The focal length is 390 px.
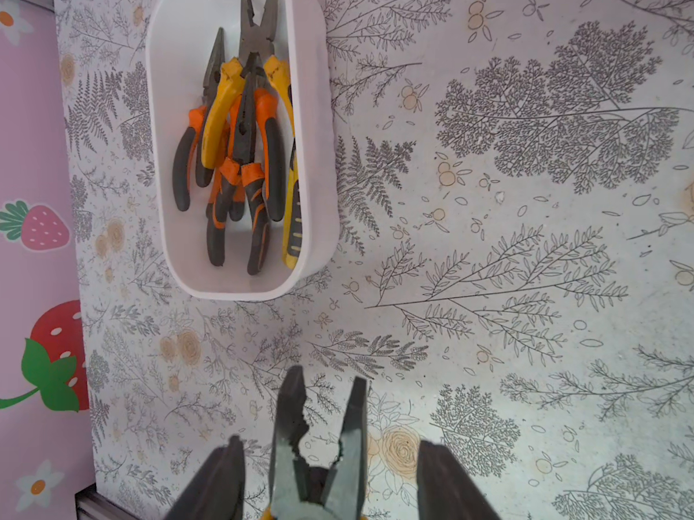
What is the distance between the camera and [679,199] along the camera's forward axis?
0.725 ft

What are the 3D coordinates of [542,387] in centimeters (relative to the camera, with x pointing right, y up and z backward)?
(12.7, -7.7, -26.4)

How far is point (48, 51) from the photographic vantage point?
573 mm

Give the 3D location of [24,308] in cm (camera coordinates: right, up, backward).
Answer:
(-48.4, -6.8, -55.7)

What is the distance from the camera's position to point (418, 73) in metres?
0.28

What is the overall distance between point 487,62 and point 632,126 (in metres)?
0.09

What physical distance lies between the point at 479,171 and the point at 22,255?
64.3 centimetres

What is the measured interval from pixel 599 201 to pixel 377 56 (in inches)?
7.08

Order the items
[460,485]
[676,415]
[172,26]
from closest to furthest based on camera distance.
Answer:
[460,485] < [676,415] < [172,26]

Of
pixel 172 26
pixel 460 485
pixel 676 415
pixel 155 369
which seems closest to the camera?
pixel 460 485

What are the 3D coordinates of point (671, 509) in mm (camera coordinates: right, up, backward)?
(184, -133, -236)

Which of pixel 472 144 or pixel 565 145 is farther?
pixel 472 144

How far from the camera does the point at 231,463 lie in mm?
94

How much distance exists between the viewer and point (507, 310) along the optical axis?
0.885 feet

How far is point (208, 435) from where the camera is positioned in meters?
0.44

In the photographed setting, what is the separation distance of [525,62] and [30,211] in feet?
2.20

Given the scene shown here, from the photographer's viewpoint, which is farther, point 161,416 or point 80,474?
point 80,474

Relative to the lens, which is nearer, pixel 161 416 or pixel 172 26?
pixel 172 26

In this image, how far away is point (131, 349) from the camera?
50.8 cm

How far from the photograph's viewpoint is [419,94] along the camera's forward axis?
0.28 metres

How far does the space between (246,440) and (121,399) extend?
245 millimetres

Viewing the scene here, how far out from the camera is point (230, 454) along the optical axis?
0.310 ft

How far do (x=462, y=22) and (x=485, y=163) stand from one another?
9.1 cm
